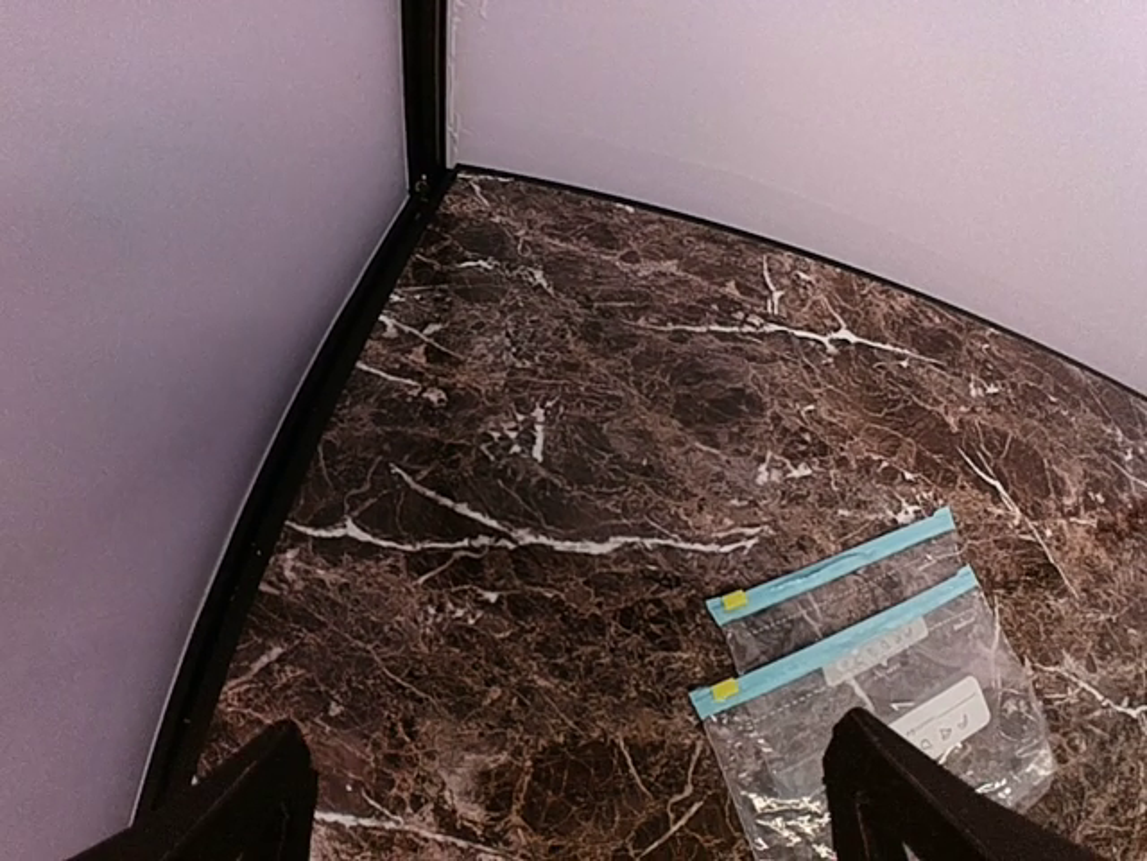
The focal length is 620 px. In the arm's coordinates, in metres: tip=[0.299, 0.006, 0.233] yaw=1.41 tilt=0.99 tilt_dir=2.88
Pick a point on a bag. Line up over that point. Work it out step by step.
Bag: at (771, 619)
Going straight down, the gripper lands at: (504, 772)
Error right in the image ≈ 0.152 m
Error up in the image ≈ 0.080 m
Image right, in the arm's axes = (cos(yaw), sin(yaw)) = (cos(1.41), sin(1.41)) = (0.160, 0.987)
Image up, in the arm's axes = (-sin(yaw), cos(yaw)) = (-0.987, 0.160)
Move = error right × image right + error up × image up = 0.152 × (0.160, 0.987) + 0.080 × (-0.987, 0.160) = (-0.055, 0.163) m
Goal = tip + move = (0.299, 0.006) + (-0.055, 0.163) = (0.244, 0.169) m
Length of the move = √((-0.055)² + 0.163²) = 0.172 m
Lined up already (within 0.02 m)? 0.172 ≥ 0.02, so no
